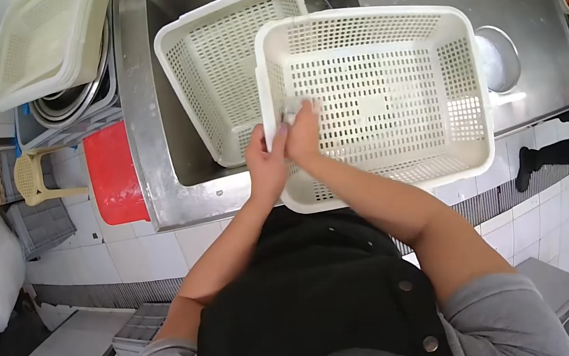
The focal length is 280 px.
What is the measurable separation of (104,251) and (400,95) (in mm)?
1911

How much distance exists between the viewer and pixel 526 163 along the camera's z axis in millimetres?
1280

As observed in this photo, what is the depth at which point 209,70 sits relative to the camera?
2.353ft

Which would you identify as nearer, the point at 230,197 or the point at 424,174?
the point at 424,174

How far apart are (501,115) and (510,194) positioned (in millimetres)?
1250

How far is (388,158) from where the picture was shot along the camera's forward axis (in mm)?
584

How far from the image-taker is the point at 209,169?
0.818 m

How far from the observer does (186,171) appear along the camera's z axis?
66.7 cm

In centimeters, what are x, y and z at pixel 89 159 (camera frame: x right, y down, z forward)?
(-80.0, -4.4, 94.2)

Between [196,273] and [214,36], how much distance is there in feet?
1.849

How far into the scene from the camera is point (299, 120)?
19.44 inches

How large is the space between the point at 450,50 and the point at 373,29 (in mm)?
181

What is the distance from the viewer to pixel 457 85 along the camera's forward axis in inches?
19.50

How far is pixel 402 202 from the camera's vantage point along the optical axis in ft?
1.181

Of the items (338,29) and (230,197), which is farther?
(230,197)

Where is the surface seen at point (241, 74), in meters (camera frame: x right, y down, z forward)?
(-0.126, -0.282, 0.735)

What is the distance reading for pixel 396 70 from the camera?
56.0 cm

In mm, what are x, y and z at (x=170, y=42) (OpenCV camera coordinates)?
(-280, -303, 568)

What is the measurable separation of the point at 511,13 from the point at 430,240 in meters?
0.733

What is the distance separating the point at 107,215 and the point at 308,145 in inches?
36.98
